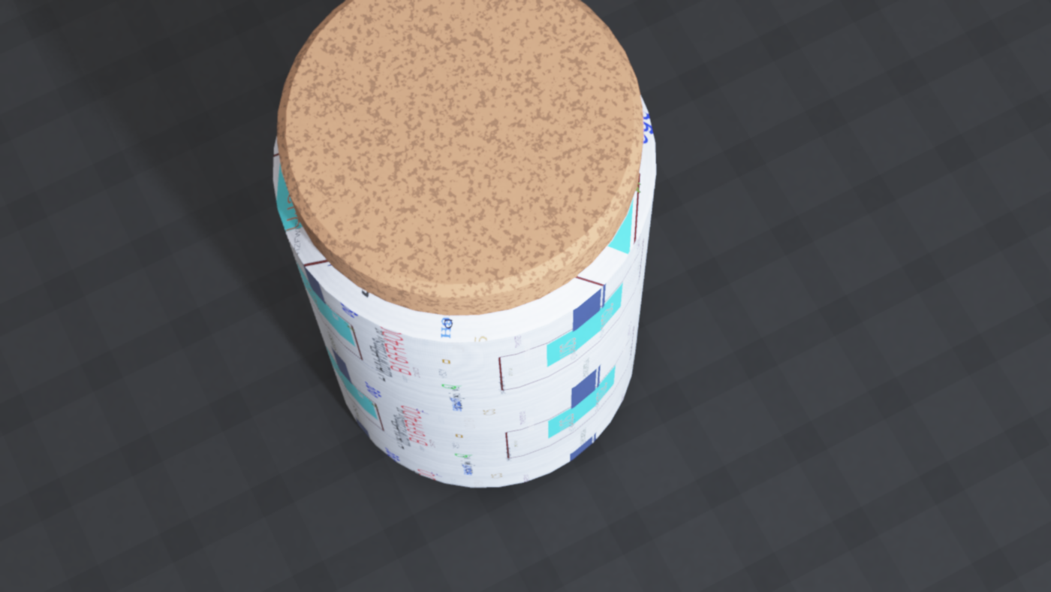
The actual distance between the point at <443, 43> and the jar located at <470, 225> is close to 4.0 cm.
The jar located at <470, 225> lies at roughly 39.2 cm from the camera.
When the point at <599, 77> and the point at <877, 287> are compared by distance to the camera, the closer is the point at <599, 77>.
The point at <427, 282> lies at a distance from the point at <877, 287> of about 19.0 cm.
